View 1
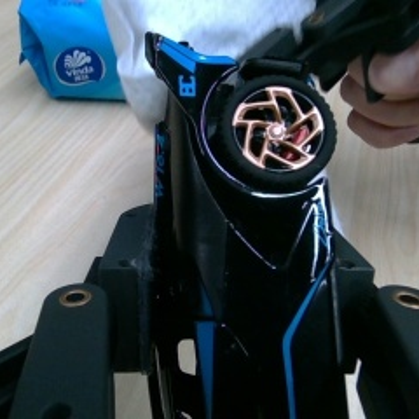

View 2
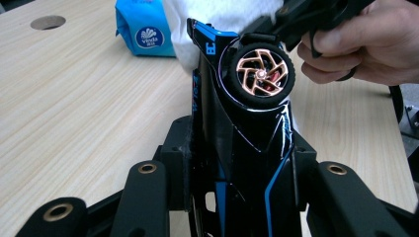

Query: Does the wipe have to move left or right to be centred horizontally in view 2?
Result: right
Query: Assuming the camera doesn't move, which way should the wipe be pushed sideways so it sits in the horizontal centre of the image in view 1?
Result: right
